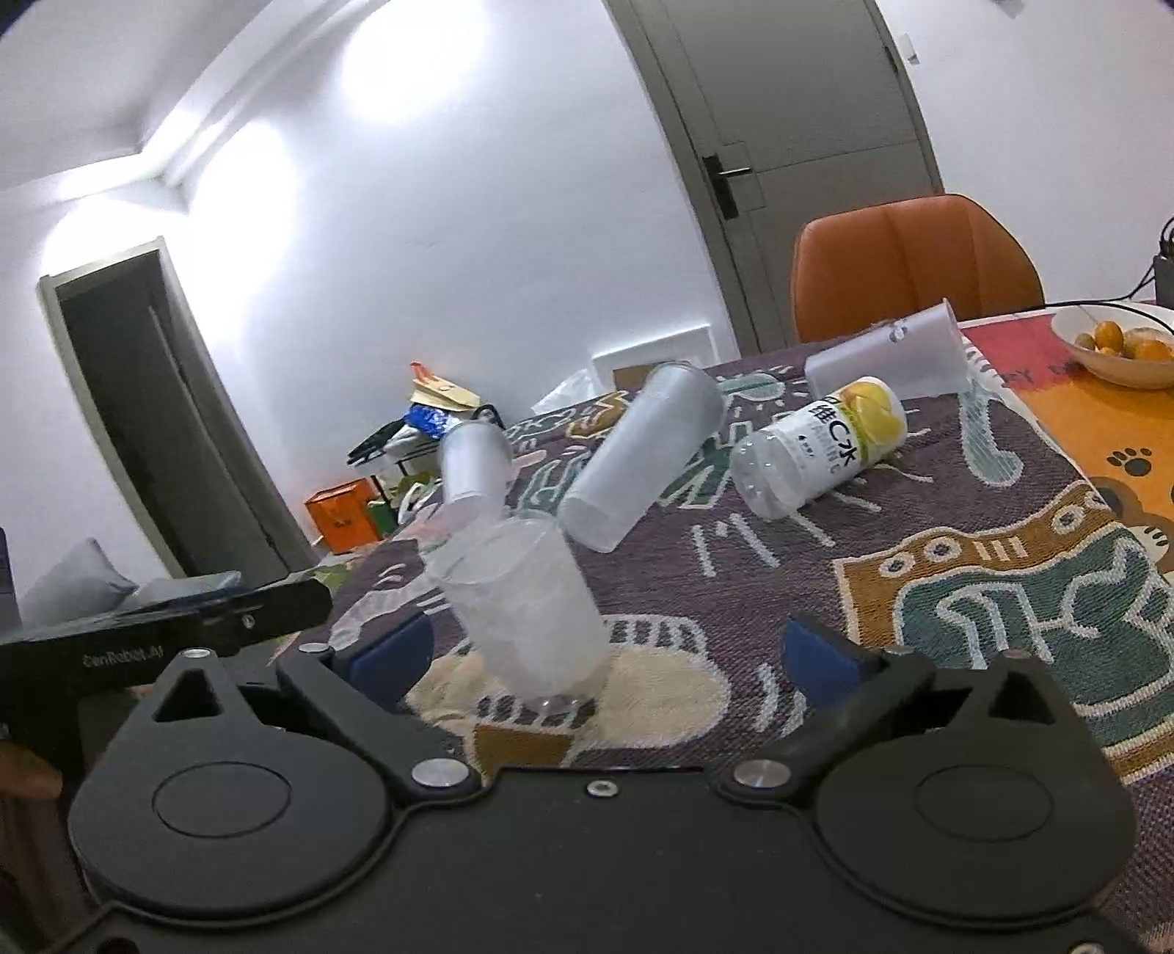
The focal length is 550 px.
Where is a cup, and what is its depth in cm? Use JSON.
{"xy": [679, 409], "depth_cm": 46.5}
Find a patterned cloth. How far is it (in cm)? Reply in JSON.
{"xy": [972, 544], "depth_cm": 26.4}
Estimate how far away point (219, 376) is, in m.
2.303
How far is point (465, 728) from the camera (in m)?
0.298
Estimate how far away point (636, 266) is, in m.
1.818
